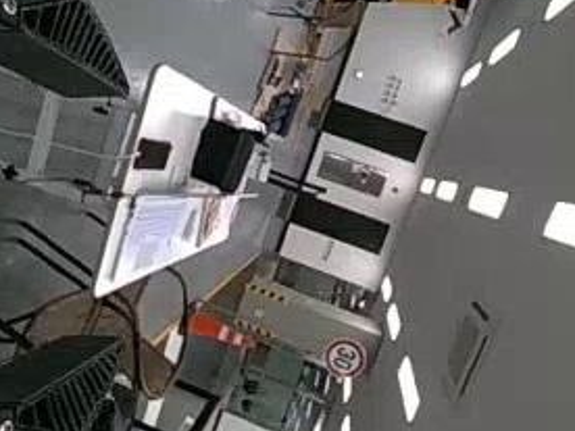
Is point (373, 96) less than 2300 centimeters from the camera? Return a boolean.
True

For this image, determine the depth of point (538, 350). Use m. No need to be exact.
2.89 meters.

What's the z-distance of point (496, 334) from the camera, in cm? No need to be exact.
It's 359 centimeters away.

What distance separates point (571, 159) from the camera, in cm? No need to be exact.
Maybe 345 centimeters.

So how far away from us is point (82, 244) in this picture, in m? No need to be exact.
2.33 meters or so.

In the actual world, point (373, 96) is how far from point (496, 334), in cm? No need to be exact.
It comes to 690 centimeters.

